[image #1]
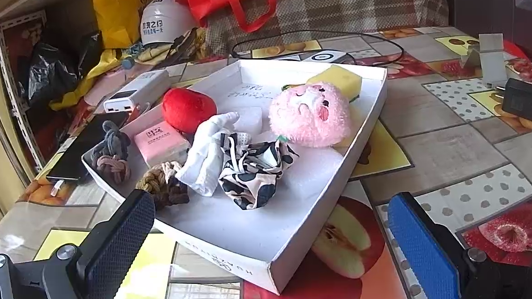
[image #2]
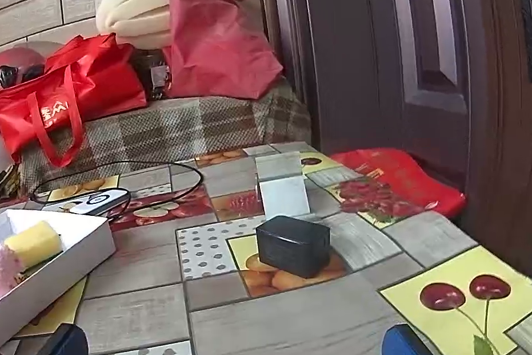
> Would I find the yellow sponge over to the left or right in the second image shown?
left
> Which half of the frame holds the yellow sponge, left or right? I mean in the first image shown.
right
